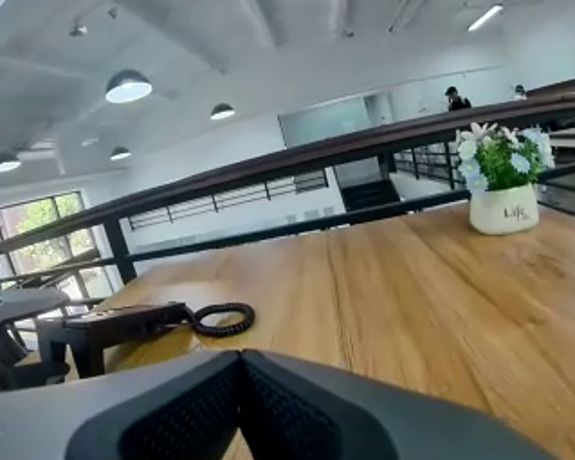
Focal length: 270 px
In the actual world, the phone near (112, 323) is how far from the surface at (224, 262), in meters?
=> 0.39 metres
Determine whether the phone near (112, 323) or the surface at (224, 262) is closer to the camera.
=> the phone near (112, 323)
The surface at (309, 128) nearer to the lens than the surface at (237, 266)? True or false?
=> false
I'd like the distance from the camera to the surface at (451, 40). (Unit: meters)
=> 4.61 metres
